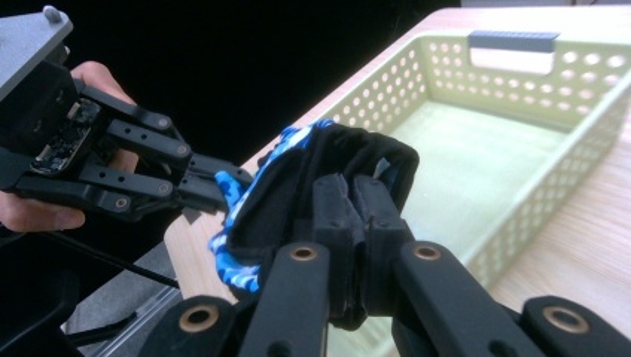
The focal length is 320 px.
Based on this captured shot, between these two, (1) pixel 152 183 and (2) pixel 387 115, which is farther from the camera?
(2) pixel 387 115

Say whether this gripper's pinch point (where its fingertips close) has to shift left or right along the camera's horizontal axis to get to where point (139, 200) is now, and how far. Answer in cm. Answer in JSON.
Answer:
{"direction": "left", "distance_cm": 10.7}

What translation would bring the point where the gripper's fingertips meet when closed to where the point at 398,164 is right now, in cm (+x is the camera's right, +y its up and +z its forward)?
(2.0, 1.4, 0.0)

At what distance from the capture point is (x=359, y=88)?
0.346 m

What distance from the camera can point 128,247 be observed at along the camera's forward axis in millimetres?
1313

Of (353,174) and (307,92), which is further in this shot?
(307,92)

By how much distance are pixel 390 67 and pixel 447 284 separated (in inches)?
13.25

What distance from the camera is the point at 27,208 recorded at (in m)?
0.166

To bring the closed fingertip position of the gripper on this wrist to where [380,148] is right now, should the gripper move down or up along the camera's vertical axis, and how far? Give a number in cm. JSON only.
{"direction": "up", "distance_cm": 1.9}

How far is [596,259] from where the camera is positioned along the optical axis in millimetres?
218

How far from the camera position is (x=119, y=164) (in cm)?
20.8

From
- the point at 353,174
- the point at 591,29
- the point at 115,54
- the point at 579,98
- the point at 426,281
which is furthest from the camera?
the point at 115,54

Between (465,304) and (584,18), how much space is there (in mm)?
488

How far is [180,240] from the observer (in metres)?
0.438

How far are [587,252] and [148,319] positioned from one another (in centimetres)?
142.6

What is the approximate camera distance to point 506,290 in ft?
0.750

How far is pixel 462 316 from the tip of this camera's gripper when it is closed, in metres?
0.063

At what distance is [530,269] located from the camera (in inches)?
9.09

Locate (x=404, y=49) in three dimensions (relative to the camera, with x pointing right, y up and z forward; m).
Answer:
(0.100, 0.145, 0.359)

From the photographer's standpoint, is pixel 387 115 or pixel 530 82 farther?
pixel 387 115

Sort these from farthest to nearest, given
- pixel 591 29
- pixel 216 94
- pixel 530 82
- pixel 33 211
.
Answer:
pixel 216 94
pixel 591 29
pixel 530 82
pixel 33 211

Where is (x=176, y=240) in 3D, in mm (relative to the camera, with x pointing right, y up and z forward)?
(-189, -84, 443)

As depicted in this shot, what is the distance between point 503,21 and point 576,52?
240mm

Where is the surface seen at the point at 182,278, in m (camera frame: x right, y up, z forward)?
(-0.158, -0.119, 0.386)

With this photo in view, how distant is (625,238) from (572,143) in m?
0.090

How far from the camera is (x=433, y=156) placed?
13.33 inches

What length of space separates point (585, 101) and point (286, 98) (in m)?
0.786
